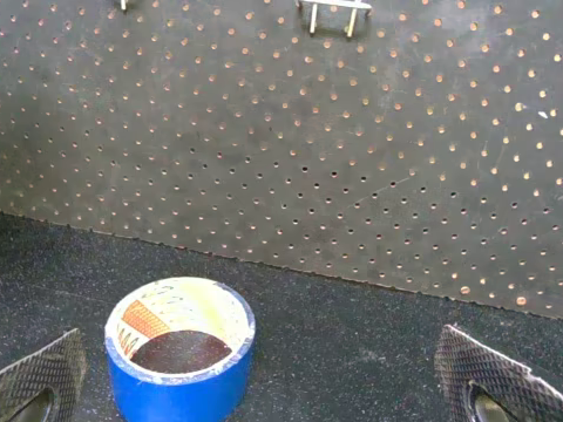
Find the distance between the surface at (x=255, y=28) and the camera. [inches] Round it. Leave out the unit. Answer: 12
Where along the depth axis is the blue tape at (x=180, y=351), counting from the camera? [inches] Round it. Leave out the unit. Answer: 11
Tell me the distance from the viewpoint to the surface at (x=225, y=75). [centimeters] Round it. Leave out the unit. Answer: 32
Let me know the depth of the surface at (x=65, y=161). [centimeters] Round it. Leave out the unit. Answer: 36
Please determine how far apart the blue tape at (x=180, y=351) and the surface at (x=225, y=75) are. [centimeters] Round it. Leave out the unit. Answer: 22
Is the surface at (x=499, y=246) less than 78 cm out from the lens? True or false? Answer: True
